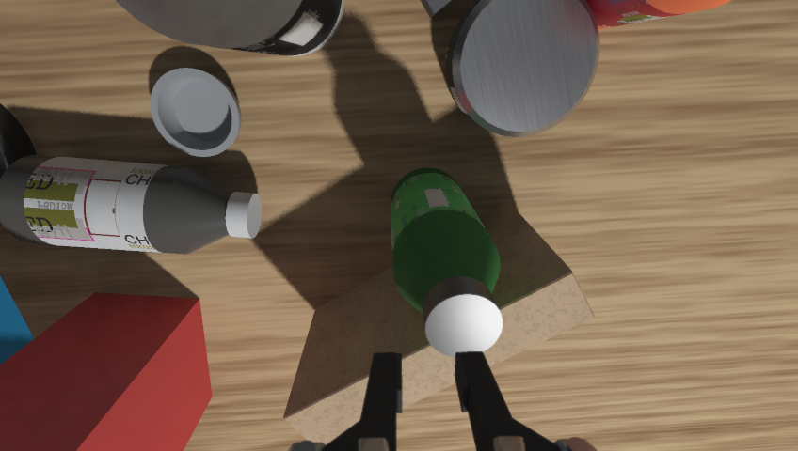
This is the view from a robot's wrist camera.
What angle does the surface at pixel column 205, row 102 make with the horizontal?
~0°.
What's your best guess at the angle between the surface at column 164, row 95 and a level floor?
~78°.
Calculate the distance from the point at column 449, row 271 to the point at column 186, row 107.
~20.6 cm.
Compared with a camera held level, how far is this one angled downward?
~67°.
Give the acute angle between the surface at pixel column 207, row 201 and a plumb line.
~38°.
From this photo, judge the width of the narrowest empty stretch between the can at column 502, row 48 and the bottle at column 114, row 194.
~14.3 cm.
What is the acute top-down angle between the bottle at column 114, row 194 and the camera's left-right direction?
~5°.
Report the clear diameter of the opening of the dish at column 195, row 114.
~4.5 cm.
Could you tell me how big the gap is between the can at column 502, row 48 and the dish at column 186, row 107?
~13.3 cm.
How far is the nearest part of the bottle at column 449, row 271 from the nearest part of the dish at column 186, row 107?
~10.9 cm.
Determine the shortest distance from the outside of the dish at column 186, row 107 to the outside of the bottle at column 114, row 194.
~0.8 cm.
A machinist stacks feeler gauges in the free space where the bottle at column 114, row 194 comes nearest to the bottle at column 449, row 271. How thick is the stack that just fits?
~9.1 cm.
